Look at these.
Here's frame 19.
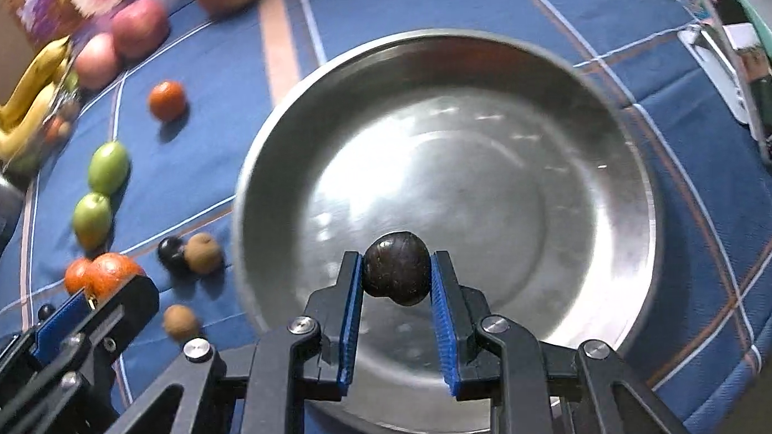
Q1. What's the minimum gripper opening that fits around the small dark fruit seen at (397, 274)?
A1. 2.3 cm

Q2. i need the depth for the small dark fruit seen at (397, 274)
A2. 11.0 cm

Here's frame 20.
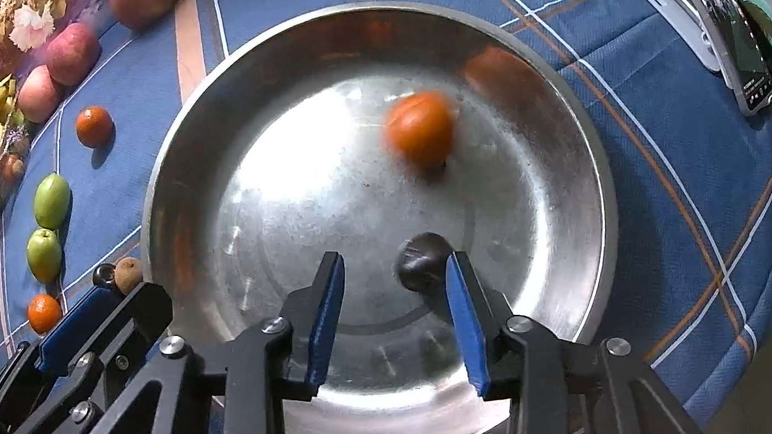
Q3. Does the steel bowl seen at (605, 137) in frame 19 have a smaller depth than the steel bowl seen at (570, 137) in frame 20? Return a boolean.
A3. False

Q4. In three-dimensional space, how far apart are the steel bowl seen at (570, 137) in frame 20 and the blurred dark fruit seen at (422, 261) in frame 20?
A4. 8.8 cm

